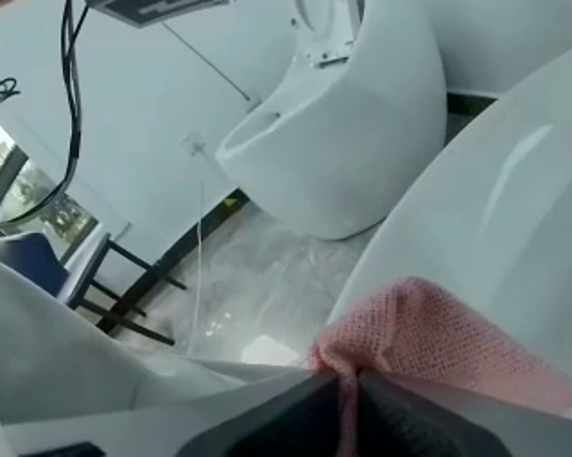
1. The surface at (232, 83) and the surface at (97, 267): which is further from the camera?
The more distant is the surface at (232, 83).
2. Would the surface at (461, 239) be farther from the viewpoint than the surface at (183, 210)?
no
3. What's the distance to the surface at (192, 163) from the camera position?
The depth is 1.35 m.
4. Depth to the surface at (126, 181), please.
Its depth is about 1.31 m.
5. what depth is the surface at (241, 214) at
The camera is 1.37 m from the surface at (241, 214).
